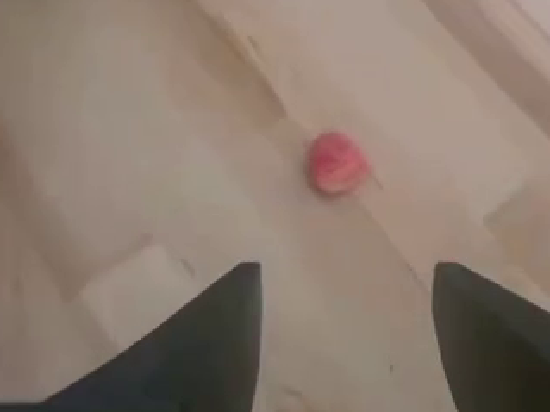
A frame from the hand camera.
Compared to 70 mm, is the red toy fruit at pixel (338, 171) wider? Return a boolean.
false
